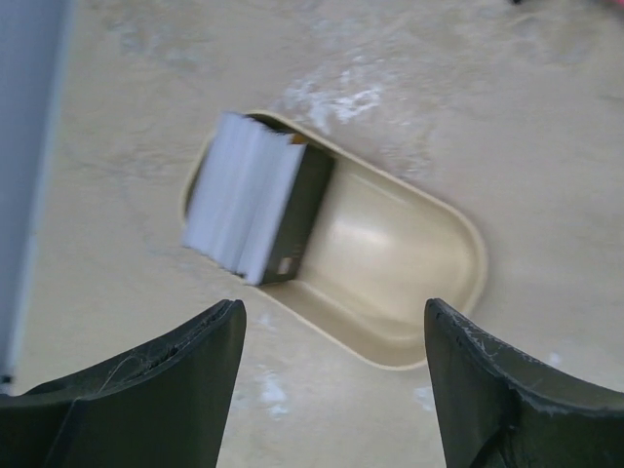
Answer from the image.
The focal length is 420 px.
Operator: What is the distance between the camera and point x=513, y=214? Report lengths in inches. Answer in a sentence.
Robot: The depth of point x=513, y=214 is 9.9 inches.
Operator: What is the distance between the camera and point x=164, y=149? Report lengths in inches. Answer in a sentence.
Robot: The depth of point x=164, y=149 is 13.1 inches.
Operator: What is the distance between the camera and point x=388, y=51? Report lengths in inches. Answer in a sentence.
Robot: The depth of point x=388, y=51 is 10.9 inches.
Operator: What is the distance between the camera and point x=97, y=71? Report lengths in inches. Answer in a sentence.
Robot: The depth of point x=97, y=71 is 13.9 inches.
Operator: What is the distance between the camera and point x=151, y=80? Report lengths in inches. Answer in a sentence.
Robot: The depth of point x=151, y=80 is 13.3 inches.
